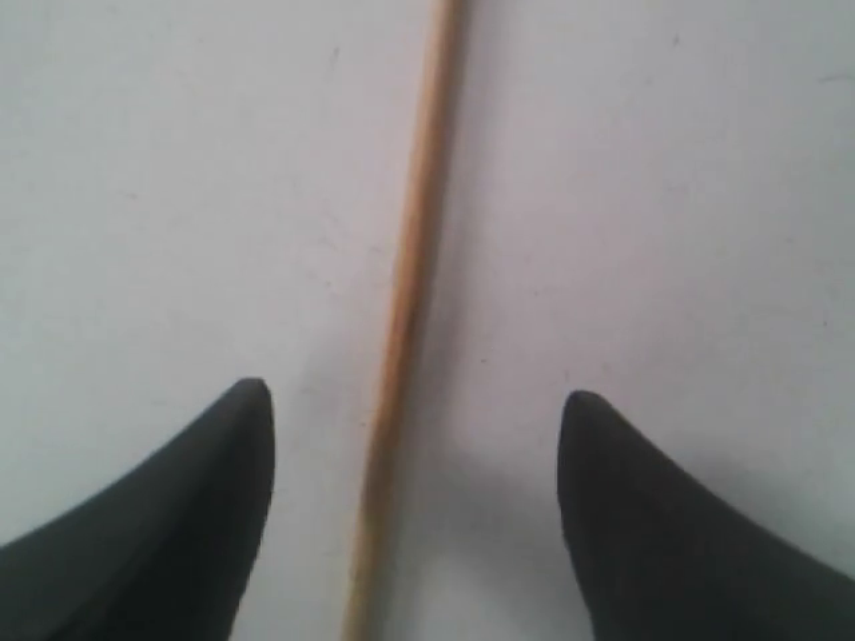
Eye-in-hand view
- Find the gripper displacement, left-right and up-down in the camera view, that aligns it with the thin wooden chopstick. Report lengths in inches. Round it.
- 0 in to the right / 2 in up
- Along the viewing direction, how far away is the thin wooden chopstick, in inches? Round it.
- 6 in
